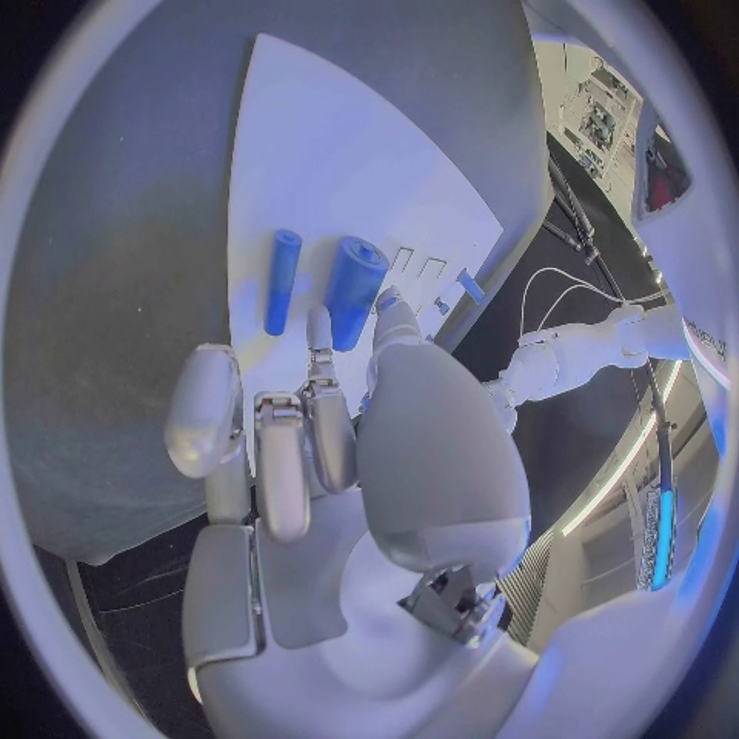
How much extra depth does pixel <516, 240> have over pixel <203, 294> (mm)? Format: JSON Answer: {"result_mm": 295}
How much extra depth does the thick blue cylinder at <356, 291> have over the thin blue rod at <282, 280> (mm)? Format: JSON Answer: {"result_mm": 21}
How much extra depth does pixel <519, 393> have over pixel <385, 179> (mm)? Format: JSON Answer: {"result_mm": 250}
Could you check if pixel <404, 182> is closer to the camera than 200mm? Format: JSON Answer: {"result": true}
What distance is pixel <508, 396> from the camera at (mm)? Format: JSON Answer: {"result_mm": 378}
